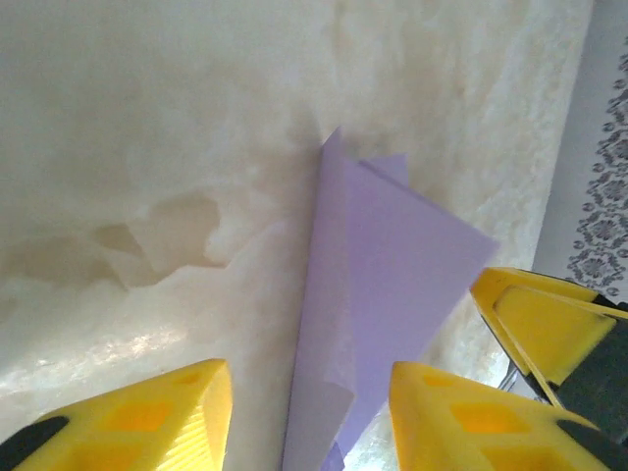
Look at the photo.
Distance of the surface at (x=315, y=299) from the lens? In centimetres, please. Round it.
I'd say 16 centimetres.
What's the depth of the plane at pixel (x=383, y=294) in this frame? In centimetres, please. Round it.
16 centimetres or so.
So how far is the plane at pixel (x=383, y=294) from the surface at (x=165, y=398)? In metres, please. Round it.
Looks like 0.10 metres.
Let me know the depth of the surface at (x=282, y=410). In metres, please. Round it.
Looks like 0.18 metres.
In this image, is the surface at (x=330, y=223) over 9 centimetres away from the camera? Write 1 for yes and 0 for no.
1
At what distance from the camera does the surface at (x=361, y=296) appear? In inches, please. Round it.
6 inches or so.
